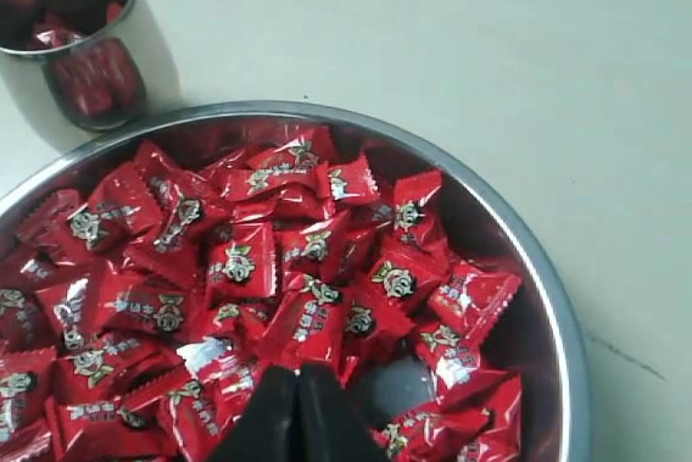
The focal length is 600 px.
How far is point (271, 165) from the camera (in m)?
0.26
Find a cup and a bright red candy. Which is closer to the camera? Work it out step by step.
Cup: pixel (81, 55), depth ≈ 23.6 cm
Bright red candy: pixel (474, 298), depth ≈ 21.2 cm
Depths: 21.2 < 23.6
Closer: bright red candy
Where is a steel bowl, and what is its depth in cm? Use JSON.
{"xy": [534, 341], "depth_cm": 19.9}
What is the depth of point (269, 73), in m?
0.33
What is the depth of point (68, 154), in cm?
25.7
